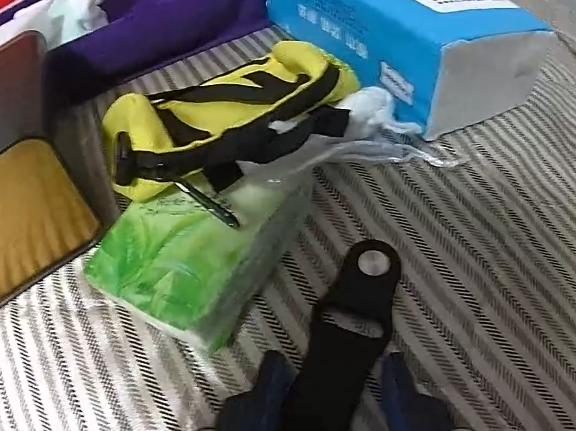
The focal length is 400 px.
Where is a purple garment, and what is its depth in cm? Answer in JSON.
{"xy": [171, 0], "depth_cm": 18.7}
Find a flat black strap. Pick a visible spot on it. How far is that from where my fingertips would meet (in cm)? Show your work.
Where the fingertips would meet: pixel (332, 367), depth ~ 13.1 cm
Flat black strap: pixel (340, 350), depth ~ 12.9 cm
Forward = object depth - fingertip depth = 12.9 - 13.1 = -0.2 cm
Right of the fingertips ~ 0.3 cm
Down from the fingertips ~ -0.6 cm
Distance = sqrt(forward**2 + right**2 + down**2) = sqrt((-0.2)**2 + 0.3**2 + (-0.6)**2) = 0.7 cm
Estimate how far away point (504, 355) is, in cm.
13.1
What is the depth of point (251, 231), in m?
0.119
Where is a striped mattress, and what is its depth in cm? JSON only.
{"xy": [502, 278], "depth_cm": 14.8}
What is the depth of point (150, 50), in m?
0.198
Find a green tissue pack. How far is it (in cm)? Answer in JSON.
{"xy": [189, 253], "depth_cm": 11.4}
